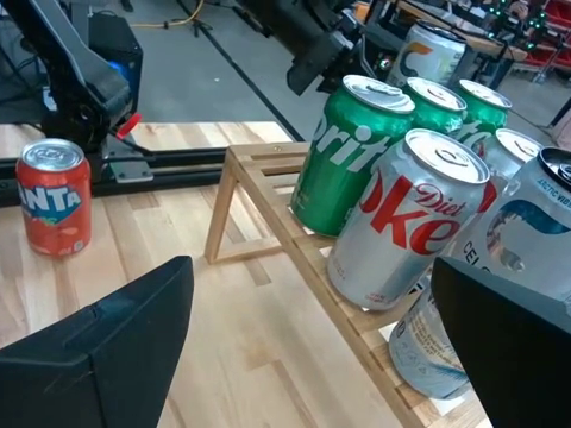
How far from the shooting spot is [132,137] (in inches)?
25.25

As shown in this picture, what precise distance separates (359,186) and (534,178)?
0.131m

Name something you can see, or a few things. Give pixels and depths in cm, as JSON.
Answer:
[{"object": "silver cola can", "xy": [408, 220], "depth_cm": 22.4}, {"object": "orange can", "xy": [55, 197], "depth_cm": 37.5}]

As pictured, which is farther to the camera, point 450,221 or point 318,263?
point 318,263

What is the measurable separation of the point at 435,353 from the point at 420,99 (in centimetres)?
19.2

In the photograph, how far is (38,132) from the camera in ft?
1.912

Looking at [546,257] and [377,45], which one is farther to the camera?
[377,45]

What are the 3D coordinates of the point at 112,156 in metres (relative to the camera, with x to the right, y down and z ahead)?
(-0.245, -0.082, 0.546)

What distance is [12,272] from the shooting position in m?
0.402

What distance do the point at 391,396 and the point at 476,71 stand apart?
358.5 centimetres

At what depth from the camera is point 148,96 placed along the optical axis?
2350 mm

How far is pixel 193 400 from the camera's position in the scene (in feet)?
1.184

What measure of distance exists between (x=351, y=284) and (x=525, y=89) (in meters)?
5.886

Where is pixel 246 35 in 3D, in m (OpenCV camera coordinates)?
(-0.378, -1.763, 3.776)

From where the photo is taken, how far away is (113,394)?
66 mm

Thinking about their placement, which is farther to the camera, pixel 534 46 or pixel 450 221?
pixel 534 46

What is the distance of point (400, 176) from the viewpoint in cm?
22.1

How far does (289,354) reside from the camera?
424mm
